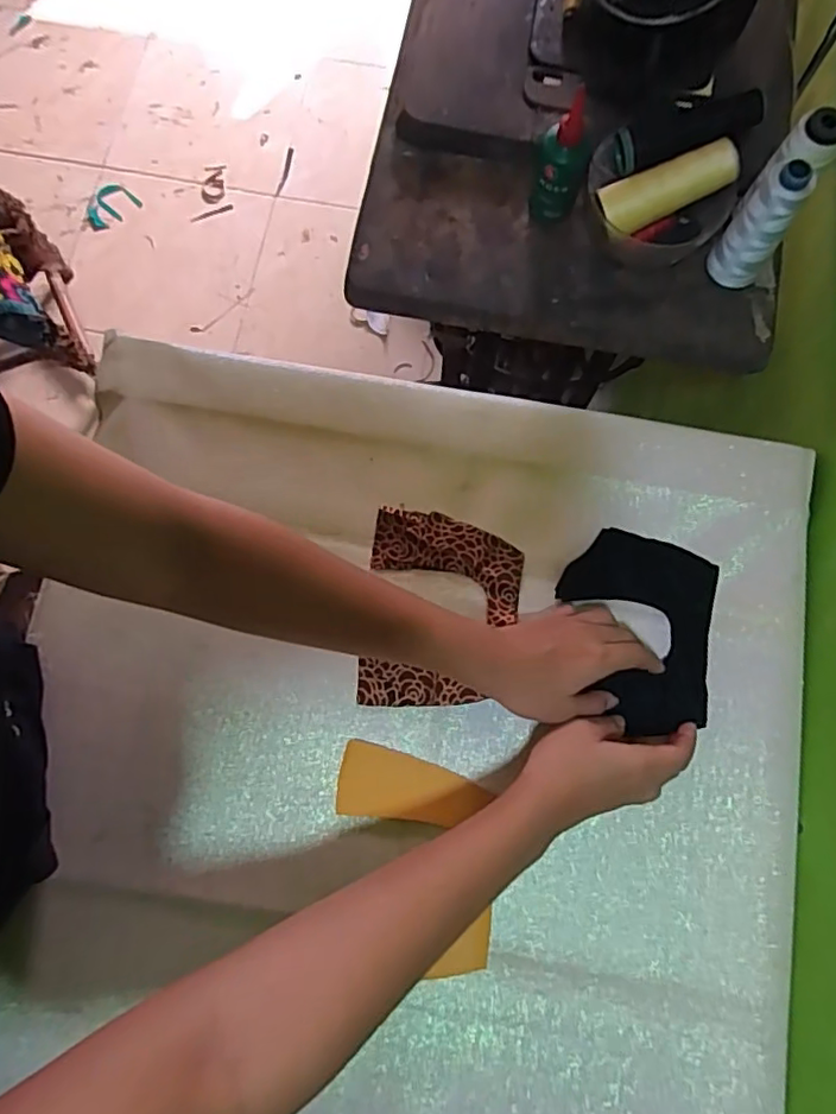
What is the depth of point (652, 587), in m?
0.51
